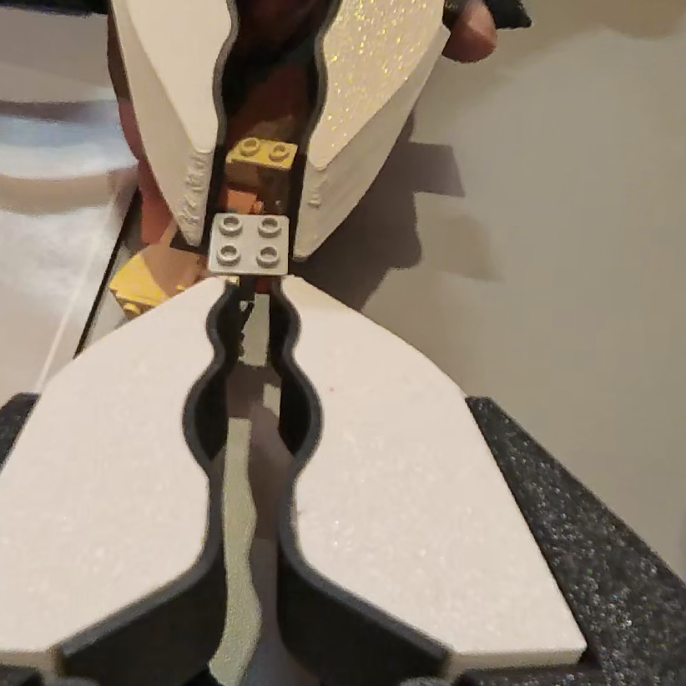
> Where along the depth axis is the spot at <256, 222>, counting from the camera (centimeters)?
14.1
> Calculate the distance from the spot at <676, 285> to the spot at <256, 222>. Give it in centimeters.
15.6
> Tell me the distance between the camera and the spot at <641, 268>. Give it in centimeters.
23.4
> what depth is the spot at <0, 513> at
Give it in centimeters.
7.2
